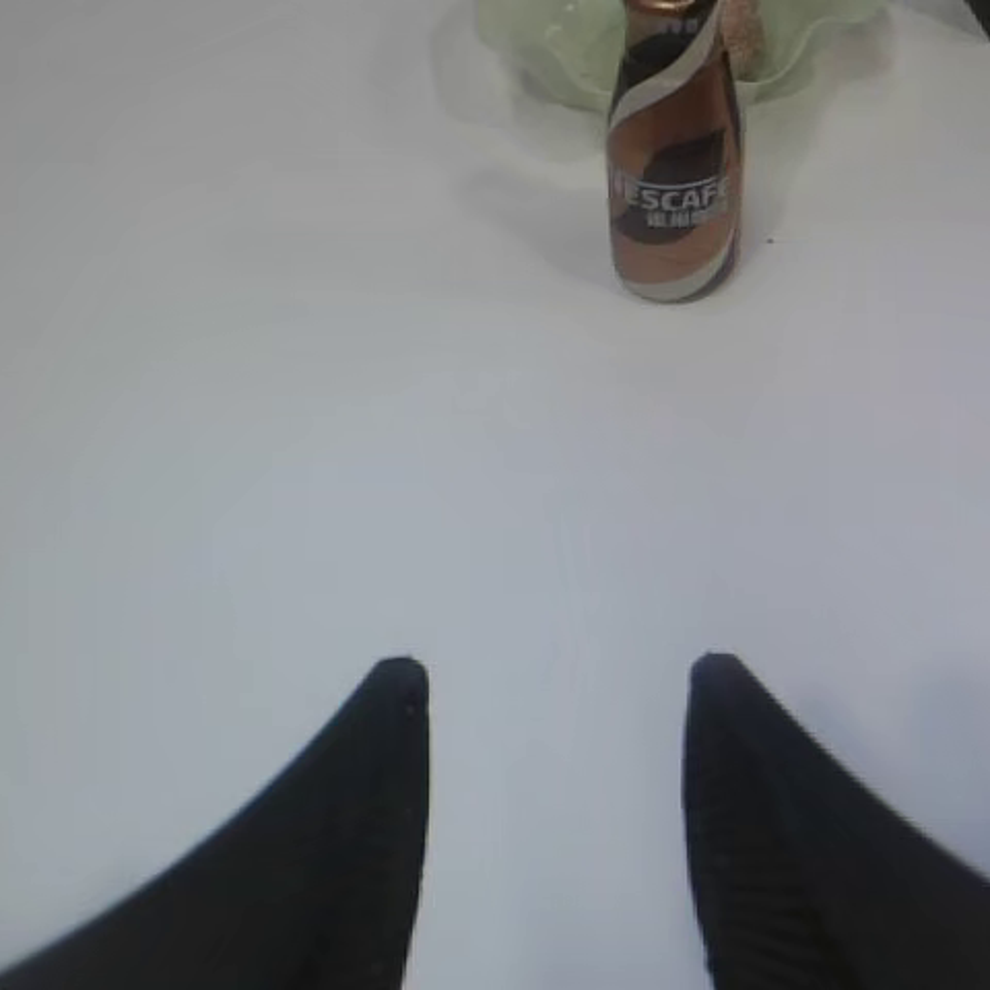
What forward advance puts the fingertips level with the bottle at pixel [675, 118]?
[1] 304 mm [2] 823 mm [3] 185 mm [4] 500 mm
[1] 304 mm
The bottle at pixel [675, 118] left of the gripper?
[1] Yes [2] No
[2] No
